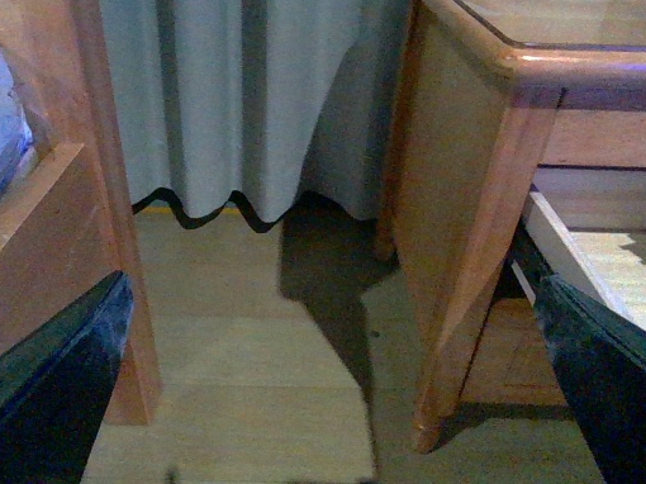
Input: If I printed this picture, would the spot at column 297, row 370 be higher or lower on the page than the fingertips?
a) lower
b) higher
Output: a) lower
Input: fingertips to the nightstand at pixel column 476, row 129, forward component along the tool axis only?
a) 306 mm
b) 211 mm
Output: a) 306 mm
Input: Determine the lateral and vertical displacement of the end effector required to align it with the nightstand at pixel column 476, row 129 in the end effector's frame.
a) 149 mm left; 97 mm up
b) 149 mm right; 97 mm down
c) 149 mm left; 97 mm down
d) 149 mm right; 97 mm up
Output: b) 149 mm right; 97 mm down
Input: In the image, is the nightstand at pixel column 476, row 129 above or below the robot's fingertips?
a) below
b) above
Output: b) above
